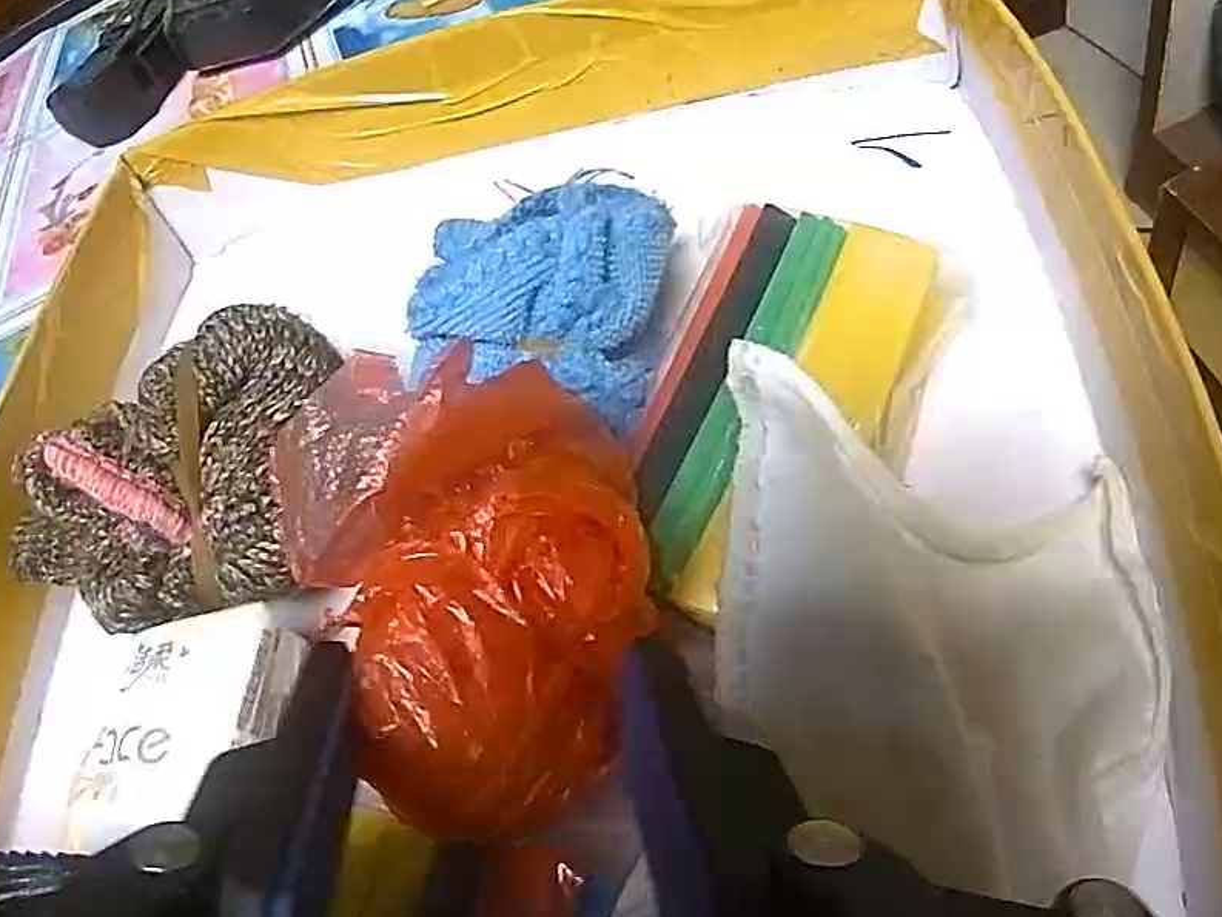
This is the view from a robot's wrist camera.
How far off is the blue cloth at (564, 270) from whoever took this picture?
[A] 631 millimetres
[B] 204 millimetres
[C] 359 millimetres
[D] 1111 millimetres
B
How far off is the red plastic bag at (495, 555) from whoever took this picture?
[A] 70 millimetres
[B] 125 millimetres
B
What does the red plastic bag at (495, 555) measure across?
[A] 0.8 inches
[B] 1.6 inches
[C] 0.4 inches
B
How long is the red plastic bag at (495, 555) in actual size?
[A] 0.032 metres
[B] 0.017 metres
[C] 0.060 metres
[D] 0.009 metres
C
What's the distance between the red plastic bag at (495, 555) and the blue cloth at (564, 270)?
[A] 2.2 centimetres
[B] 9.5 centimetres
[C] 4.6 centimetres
B
